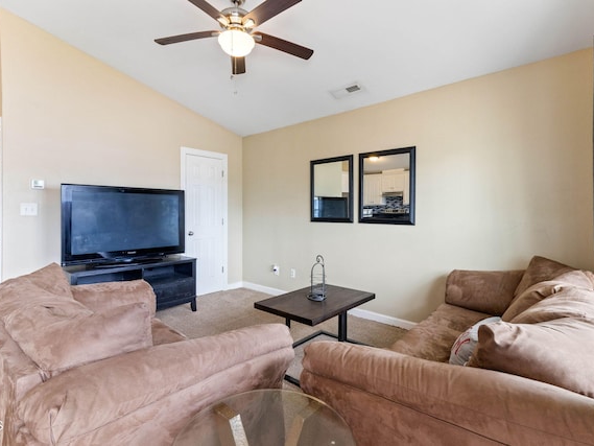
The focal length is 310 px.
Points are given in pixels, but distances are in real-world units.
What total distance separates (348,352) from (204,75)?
3.41 meters

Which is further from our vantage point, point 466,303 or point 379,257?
point 379,257

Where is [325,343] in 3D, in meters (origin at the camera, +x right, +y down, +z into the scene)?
(0.11, 0.48, 1.23)

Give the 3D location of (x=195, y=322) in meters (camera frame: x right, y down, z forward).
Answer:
(-1.14, 1.12, 3.50)

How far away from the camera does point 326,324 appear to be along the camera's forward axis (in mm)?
3379

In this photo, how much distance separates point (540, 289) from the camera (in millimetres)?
1721

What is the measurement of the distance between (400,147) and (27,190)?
151 inches

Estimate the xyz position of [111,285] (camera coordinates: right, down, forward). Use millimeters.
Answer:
(-1307, 441, 2196)

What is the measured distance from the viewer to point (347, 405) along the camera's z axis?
3.59 ft

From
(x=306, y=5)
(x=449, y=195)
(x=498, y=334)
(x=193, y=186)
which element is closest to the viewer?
(x=498, y=334)

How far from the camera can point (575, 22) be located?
2.11m

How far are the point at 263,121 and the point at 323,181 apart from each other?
4.16 ft

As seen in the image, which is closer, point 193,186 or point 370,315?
point 370,315

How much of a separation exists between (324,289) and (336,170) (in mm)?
1663

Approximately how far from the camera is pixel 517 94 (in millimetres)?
2598

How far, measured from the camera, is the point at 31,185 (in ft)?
10.3

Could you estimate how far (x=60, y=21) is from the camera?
300 centimetres

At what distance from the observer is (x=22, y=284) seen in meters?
1.50

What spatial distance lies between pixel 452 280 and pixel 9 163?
429 cm

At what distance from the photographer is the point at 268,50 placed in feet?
9.49

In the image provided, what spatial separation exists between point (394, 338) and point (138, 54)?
3956mm

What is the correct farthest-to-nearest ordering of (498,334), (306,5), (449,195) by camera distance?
(449,195), (306,5), (498,334)

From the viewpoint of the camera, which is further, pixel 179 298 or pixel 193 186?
pixel 193 186
